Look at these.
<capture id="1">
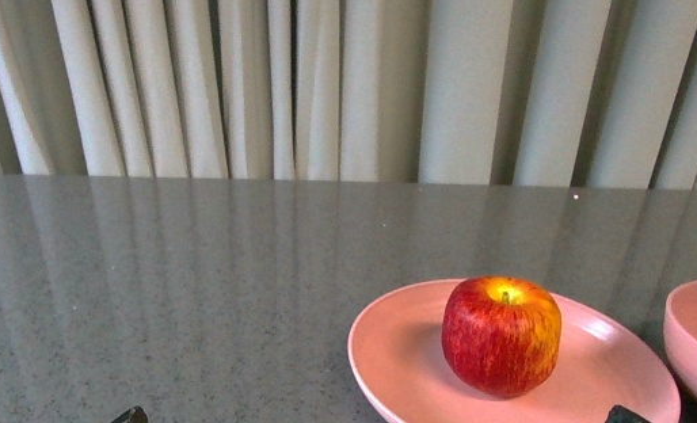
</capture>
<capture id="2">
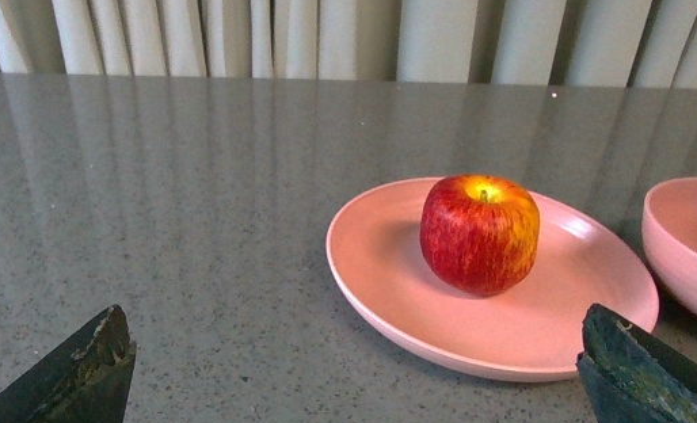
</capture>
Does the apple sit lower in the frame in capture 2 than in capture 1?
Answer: no
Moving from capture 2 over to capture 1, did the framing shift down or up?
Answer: up
